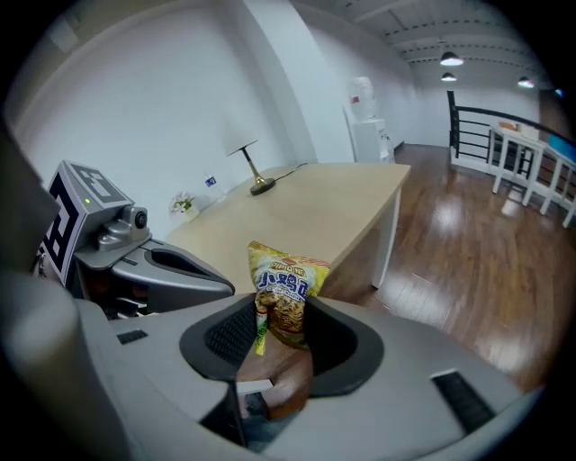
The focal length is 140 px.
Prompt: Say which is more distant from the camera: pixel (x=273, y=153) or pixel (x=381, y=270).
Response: pixel (x=273, y=153)

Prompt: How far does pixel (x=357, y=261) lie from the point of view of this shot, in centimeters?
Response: 96.3 centimetres

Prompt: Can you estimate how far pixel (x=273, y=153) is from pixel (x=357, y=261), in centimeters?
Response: 111.8 centimetres

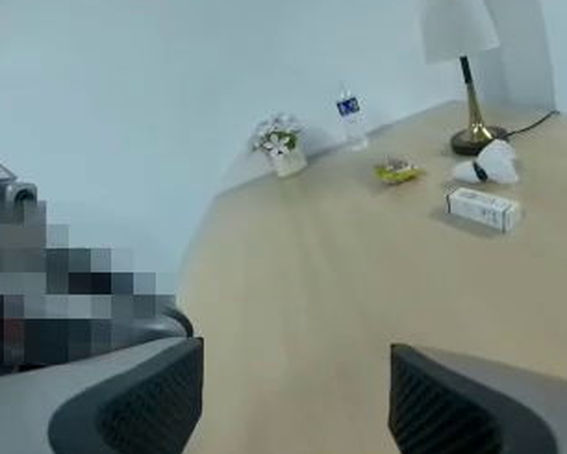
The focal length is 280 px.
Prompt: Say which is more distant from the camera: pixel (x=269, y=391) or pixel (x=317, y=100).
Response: pixel (x=317, y=100)

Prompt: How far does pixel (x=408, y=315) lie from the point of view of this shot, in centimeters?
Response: 27.9 centimetres

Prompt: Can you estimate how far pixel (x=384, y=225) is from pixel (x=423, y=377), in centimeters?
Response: 39.8 centimetres

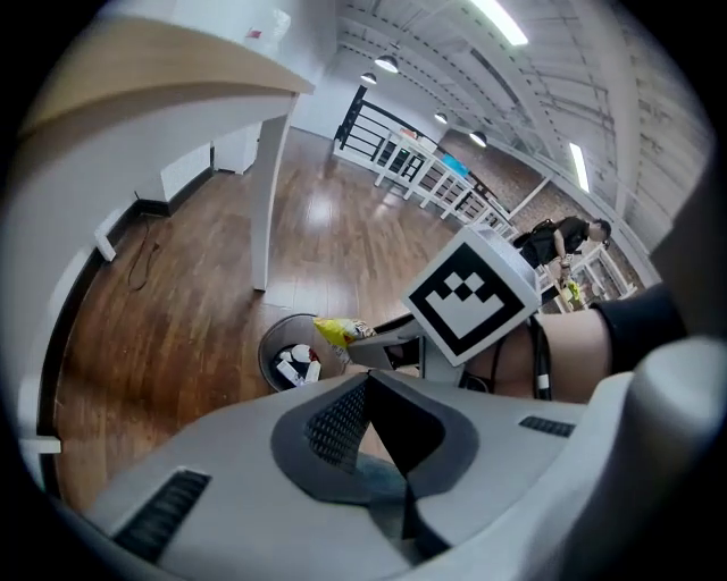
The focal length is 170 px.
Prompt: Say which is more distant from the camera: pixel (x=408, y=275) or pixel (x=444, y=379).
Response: pixel (x=408, y=275)

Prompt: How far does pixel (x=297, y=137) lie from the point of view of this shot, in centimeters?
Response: 222.6 centimetres

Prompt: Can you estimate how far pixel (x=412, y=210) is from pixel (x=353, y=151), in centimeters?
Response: 152.6 centimetres

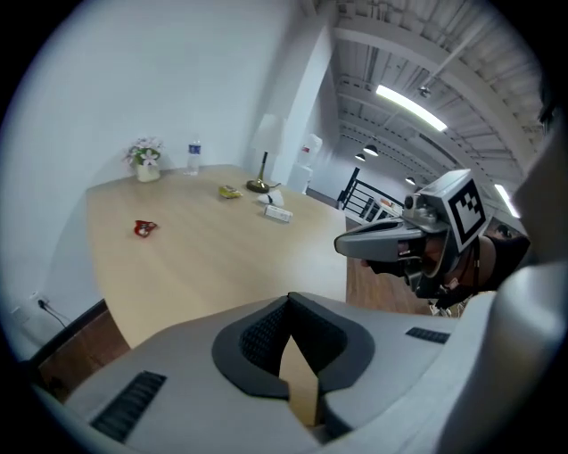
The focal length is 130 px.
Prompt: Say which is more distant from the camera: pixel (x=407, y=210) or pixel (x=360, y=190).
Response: pixel (x=360, y=190)

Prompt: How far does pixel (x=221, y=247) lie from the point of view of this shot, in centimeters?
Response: 30.4 centimetres

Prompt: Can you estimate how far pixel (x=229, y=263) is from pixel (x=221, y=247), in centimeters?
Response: 5.3 centimetres

